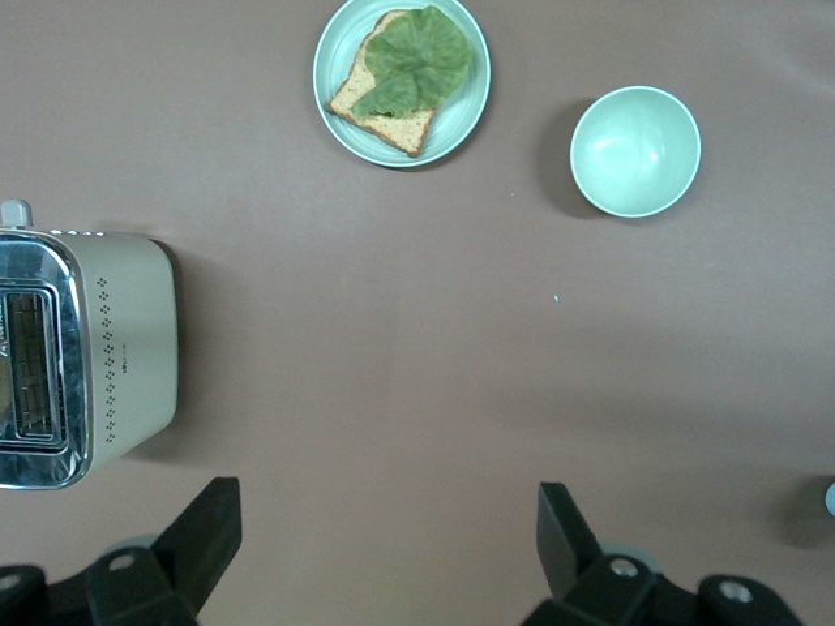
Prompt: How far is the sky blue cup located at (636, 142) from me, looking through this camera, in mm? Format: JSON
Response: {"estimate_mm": 565}

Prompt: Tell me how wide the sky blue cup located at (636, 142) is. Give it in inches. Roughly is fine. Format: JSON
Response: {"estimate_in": 5}

